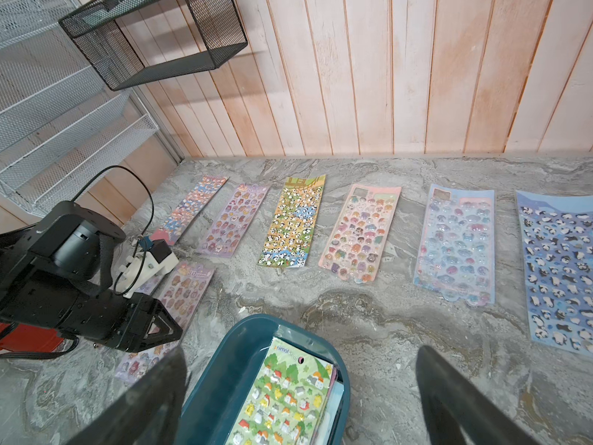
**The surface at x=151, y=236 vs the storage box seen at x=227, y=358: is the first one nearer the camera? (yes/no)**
No

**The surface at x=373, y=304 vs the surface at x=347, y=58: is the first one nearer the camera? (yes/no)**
Yes

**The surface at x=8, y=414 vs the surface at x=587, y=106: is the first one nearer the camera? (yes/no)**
No

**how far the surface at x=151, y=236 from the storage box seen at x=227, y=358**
Around 43.9 cm

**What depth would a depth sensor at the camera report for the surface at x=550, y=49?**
Around 35.3 cm

